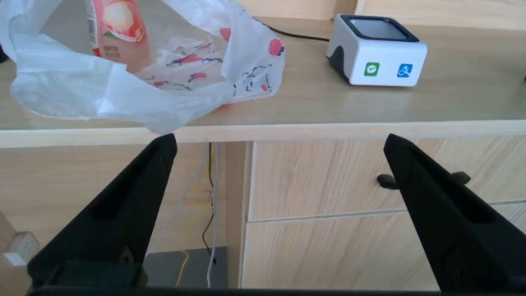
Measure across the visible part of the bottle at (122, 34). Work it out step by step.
Physical span ≈ 6.9 cm
Opposite edges: (91, 38), (146, 31)
Apparent span = √((146 - 91)² + (38 - 31)²) = 55 px
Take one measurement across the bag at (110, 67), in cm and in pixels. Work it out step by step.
Physical span ≈ 24.7 cm
Opposite edges: (17, 67), (283, 67)
Apparent span = 283 - 17 = 266 px
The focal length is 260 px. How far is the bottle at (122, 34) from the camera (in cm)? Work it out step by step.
Depth = focal length · physical span / apparent span = 260 · 6.9 / 55 = 32.6 cm
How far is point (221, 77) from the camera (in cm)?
30.3
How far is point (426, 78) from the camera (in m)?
0.418
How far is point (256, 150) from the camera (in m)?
0.322
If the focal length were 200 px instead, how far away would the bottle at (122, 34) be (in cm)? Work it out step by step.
Depth = focal length · physical span / apparent span = 200 · 6.9 / 55 = 25.1 cm
